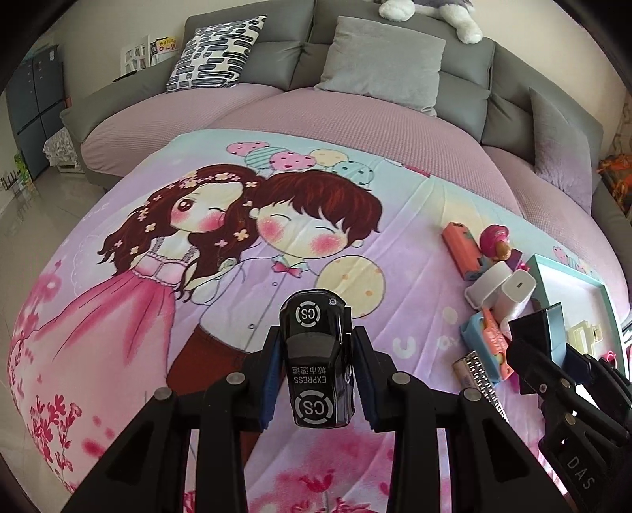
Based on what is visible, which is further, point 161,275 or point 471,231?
point 471,231

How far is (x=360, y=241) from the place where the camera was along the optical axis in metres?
0.234

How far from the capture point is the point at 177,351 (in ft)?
0.511

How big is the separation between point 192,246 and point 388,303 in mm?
189

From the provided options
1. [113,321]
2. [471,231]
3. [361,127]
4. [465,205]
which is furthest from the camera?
[361,127]

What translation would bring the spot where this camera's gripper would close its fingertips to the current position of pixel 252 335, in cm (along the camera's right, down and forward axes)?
(-4.6, 1.3, 4.3)

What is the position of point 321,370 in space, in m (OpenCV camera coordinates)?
(0.003, 0.041, 0.096)

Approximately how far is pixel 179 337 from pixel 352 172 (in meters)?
0.282

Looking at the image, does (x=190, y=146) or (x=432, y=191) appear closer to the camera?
(x=432, y=191)

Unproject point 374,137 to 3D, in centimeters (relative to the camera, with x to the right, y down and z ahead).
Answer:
(11.7, -26.5, 41.5)

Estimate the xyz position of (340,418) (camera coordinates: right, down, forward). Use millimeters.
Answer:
(12, 69, 99)

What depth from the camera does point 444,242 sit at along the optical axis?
0.813 ft

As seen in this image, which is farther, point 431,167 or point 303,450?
point 431,167

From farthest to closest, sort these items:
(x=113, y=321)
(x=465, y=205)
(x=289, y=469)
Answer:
1. (x=465, y=205)
2. (x=113, y=321)
3. (x=289, y=469)

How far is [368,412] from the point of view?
0.074 meters

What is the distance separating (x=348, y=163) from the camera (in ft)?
1.054

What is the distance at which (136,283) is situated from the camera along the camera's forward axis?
7.21 inches

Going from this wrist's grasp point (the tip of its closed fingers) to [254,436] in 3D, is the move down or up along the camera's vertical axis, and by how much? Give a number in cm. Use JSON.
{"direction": "down", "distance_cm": 7.4}

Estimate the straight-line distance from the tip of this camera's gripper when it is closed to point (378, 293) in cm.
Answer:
9.4

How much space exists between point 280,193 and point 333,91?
604 mm

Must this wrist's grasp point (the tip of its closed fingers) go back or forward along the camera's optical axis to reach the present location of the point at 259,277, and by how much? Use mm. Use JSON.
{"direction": "forward", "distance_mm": 74}

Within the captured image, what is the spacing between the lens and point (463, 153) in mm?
447

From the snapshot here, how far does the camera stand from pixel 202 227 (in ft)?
0.742

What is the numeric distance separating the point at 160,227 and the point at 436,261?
0.295m

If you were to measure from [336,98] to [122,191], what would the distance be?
588 millimetres

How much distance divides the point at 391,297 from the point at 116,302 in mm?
252

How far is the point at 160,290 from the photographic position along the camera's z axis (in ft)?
0.602
